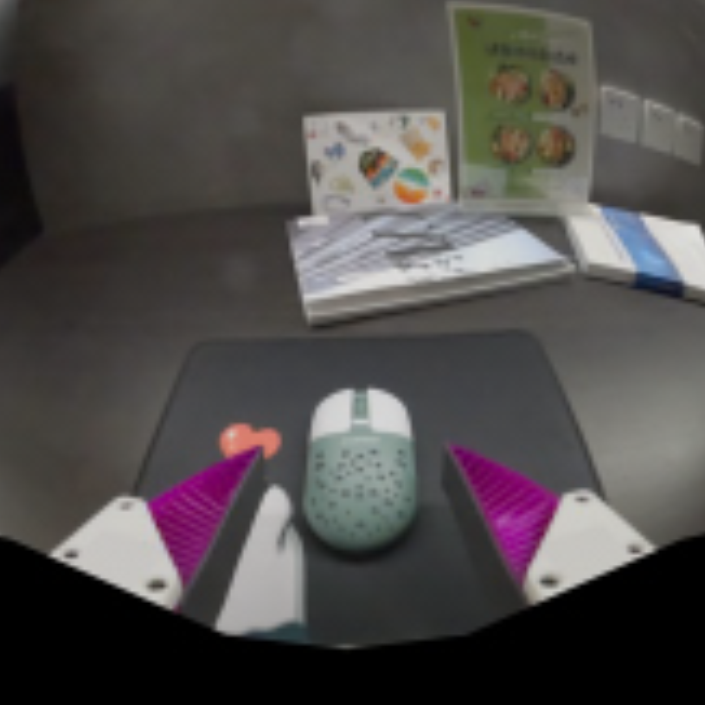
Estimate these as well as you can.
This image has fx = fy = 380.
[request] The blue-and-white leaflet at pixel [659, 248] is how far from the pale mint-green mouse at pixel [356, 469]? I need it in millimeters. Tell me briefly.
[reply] roughly 509 millimeters
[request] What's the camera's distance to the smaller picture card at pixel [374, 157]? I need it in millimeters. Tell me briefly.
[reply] Depth: 489 millimeters.
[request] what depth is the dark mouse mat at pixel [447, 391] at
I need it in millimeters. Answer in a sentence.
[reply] The depth is 267 millimeters.
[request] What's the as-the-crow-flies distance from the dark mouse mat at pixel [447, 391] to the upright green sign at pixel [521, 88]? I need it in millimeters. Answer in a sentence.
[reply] It's about 412 millimeters.
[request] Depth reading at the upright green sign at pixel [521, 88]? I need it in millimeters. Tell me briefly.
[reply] Close to 369 millimeters.
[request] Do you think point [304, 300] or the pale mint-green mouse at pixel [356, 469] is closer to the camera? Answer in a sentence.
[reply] The closer one is the pale mint-green mouse at pixel [356, 469].
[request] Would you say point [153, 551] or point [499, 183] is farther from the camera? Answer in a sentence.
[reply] I'd go with point [499, 183].
